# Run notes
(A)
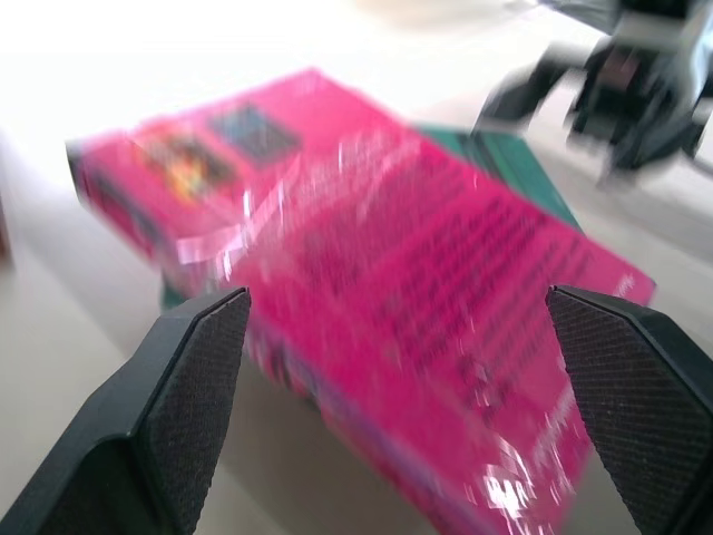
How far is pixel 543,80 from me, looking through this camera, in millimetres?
286

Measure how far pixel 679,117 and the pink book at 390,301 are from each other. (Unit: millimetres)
213

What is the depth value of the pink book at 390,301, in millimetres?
157

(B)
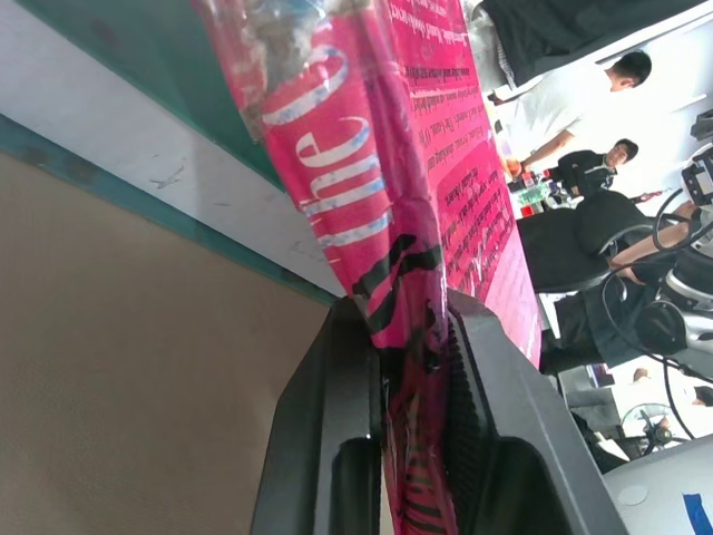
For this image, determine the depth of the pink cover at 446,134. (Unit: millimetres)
121

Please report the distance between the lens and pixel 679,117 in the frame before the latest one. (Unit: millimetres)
244

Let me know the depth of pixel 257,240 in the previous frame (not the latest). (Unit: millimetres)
161

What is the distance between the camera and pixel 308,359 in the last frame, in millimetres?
69

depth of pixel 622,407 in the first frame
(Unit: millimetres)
76

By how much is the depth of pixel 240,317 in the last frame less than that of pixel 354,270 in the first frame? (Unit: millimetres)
45

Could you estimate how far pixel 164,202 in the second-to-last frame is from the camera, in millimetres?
162

